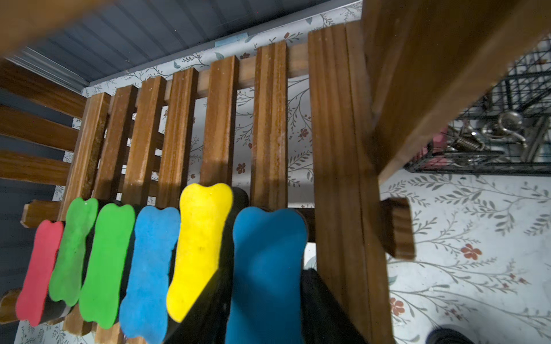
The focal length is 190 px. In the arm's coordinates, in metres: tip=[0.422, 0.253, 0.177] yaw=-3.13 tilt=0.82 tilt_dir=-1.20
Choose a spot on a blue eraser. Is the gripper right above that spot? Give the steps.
Blue eraser: at (267, 261)
Where the gripper would land: (267, 278)
Offset right in the picture ≈ 0.003 m
Offset up in the picture ≈ 0.009 m
Picture right, in the arm's axes = (cos(yaw), sin(yaw)) = (cos(-3.13), sin(-3.13)) = (-1.000, -0.012)
Picture up, in the arm's axes = (-sin(yaw), cos(yaw)) = (0.012, -1.000)
Move = offset right · picture right + offset up · picture up = 0.003 · (-1.000, -0.012) + 0.009 · (0.012, -1.000) = (-0.003, -0.009) m
Target = tip + move = (0.422, 0.253) + (-0.003, -0.009) = (0.419, 0.244) m
Distance to move = √((-0.003)² + (-0.009)²) = 0.009 m
Lined up (within 0.02 m)? 0.009 < 0.02, so yes
